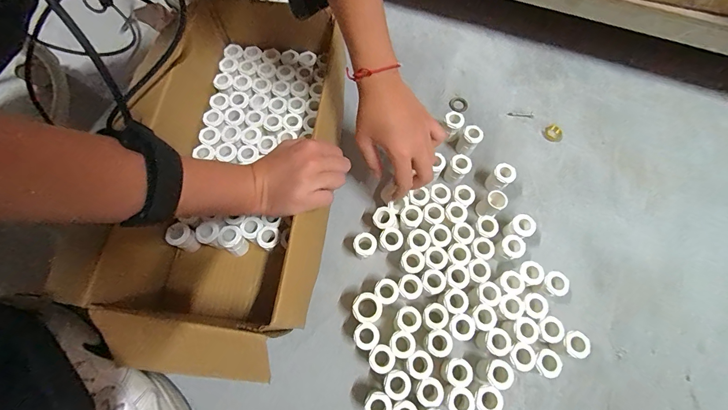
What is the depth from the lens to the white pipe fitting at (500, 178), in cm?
43.5
